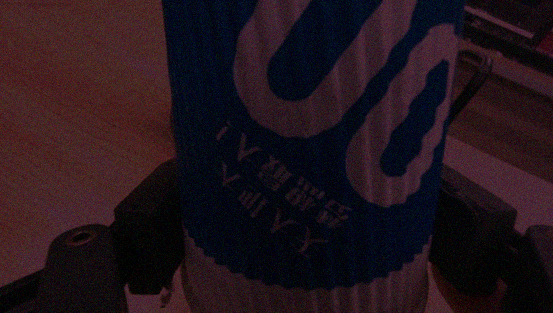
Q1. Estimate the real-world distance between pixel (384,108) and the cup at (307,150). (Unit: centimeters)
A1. About 1.3 centimetres

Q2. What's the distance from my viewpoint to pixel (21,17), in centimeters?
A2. About 29.8 centimetres

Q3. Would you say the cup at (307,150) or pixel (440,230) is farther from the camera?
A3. Pixel (440,230)

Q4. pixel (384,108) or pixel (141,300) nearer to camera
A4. Pixel (384,108)

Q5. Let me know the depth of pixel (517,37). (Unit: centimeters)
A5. About 145.9 centimetres

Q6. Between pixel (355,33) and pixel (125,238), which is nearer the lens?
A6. Pixel (355,33)

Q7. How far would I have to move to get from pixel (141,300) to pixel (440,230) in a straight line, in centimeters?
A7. About 11.2 centimetres

